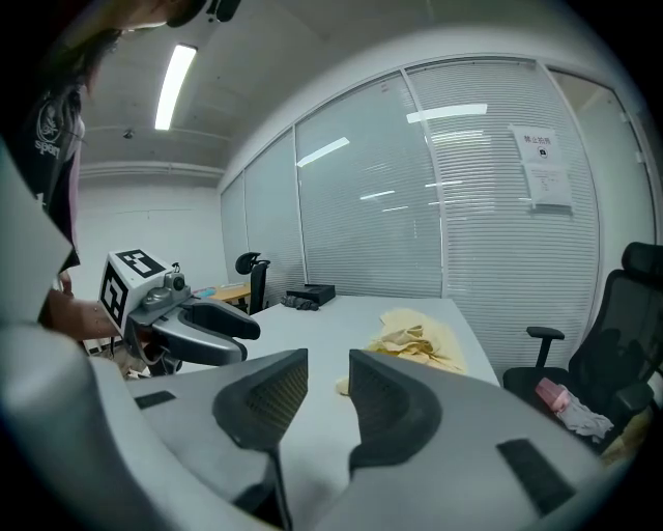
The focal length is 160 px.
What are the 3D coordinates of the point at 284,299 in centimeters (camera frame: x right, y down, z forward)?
(-28.6, 17.4, 89.0)

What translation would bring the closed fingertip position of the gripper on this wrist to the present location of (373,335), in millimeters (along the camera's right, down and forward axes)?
(147, 175, 404)

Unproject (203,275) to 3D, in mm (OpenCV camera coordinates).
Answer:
(-2239, 98, 2259)

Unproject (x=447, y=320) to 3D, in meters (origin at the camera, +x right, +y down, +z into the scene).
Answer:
(0.444, 0.200, 0.516)

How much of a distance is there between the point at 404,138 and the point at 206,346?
121.5 cm

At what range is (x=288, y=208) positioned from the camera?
138.2 centimetres

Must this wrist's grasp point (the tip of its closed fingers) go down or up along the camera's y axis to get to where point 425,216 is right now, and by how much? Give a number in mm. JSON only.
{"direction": "up", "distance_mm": 356}

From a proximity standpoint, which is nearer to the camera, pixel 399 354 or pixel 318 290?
pixel 399 354

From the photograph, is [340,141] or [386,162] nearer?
[386,162]

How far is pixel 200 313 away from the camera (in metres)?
0.162

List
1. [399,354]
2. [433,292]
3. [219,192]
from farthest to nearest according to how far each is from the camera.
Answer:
[219,192], [433,292], [399,354]

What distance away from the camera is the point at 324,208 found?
1159mm

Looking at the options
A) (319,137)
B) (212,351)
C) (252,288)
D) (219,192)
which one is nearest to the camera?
(212,351)

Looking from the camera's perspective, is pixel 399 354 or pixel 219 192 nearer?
pixel 399 354

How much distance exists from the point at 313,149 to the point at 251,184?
106.6cm

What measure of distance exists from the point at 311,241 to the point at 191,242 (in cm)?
237.7

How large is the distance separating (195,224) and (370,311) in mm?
3081

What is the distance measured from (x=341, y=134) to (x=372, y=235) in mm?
827

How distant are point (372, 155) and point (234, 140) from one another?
99.66 inches

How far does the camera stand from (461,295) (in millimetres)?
726

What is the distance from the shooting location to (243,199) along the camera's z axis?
1.859 meters

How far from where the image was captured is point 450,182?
2.205 ft

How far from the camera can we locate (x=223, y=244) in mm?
2513

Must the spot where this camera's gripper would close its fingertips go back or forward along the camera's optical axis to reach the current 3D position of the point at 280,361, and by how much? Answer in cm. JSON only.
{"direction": "back", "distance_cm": 2.4}

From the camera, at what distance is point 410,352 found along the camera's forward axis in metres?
0.348

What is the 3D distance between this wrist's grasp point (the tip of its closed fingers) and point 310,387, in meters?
0.300

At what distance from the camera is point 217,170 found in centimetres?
206.9
